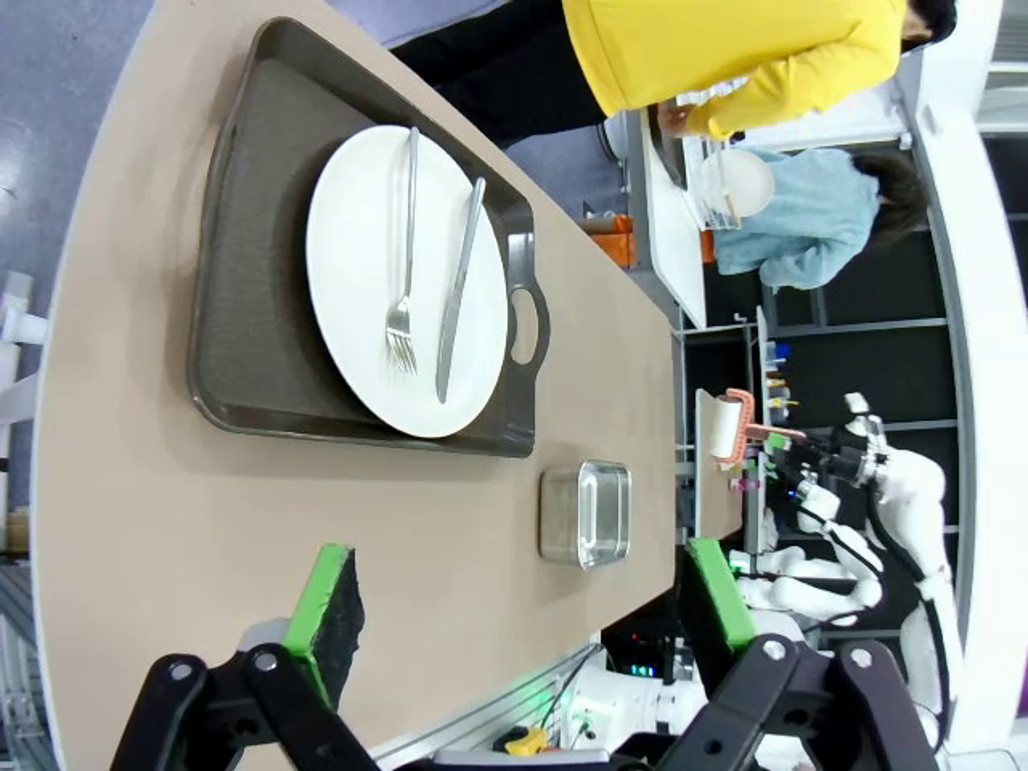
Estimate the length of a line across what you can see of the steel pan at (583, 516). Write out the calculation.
Real size ≈ 12.1 cm
Edge pixels: (585, 461), (585, 569)
Size in pixels = 569 − 461 = 108 px
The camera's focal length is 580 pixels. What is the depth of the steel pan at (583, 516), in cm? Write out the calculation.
Distance from the camera = focal length × real size / size in pixels = 580 × 12.1 / 108 = 65.0 cm
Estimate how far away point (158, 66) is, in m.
0.268
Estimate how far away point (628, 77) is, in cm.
99.6
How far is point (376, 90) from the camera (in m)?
0.414
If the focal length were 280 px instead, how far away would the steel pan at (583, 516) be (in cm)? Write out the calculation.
Distance from the camera = focal length × real size / size in pixels = 280 × 12.1 / 108 = 31.4 cm
